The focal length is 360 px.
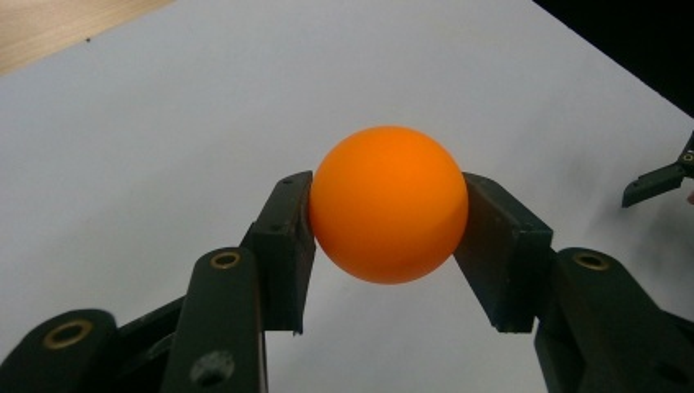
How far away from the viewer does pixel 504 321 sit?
0.080 meters

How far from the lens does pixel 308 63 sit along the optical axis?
0.287 m

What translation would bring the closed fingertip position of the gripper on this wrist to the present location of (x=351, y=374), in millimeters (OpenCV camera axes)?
(-8, 99, 91)

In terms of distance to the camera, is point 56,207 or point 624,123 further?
point 624,123

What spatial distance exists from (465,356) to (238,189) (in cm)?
17.9

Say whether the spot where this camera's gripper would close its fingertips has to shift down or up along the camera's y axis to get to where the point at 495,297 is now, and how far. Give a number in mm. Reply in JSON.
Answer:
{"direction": "down", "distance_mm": 21}

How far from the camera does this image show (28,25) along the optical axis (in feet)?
0.871

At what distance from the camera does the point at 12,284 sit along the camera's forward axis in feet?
0.603

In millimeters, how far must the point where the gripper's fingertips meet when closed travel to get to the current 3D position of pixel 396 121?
186

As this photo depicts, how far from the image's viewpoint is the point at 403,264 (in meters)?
0.084

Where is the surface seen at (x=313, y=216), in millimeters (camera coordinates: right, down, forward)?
(-9, 5, 92)

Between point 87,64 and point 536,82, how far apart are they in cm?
37.5

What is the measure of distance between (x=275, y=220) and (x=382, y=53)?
0.269m

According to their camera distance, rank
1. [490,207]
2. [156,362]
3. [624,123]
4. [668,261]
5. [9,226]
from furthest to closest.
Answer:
[624,123]
[668,261]
[9,226]
[490,207]
[156,362]

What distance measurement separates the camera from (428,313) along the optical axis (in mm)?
227

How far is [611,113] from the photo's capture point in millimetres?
349

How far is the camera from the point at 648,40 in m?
0.452

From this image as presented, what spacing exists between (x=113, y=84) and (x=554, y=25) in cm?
42.5

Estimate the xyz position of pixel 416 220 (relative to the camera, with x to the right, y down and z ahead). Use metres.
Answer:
(0.016, 0.005, 0.080)

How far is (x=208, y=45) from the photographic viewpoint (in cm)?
27.1

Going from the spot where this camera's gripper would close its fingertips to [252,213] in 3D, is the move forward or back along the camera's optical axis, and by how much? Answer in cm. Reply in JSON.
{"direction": "forward", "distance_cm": 11.5}

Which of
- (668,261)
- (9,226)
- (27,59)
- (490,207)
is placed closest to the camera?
(490,207)

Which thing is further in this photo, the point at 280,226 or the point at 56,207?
the point at 56,207

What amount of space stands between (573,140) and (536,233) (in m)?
0.308

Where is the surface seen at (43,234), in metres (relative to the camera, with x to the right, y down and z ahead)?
(-0.169, 0.021, 0.196)

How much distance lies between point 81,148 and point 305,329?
0.178 m

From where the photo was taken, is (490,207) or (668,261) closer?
(490,207)
